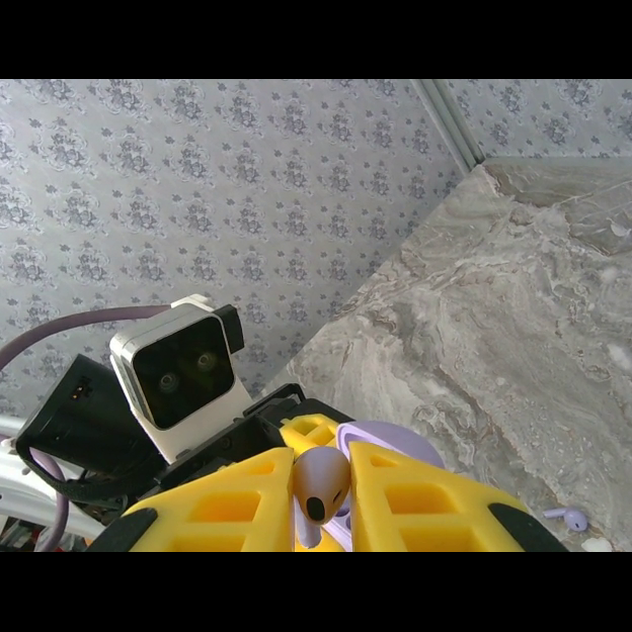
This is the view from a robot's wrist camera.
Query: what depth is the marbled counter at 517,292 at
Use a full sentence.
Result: The marbled counter at 517,292 is at a depth of 0.511 m.
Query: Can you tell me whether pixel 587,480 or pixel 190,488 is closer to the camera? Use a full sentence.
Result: Checking pixel 587,480 against pixel 190,488, the one with less depth is pixel 190,488.
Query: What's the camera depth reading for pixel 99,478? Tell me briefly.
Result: The camera sees pixel 99,478 at a depth of 0.218 m.
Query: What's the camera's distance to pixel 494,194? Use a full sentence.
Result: The distance from the camera to pixel 494,194 comes out to 0.670 m.
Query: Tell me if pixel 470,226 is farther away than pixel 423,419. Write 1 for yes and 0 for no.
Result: 1
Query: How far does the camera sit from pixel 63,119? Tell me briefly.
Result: Measured from the camera, pixel 63,119 is 0.551 m away.
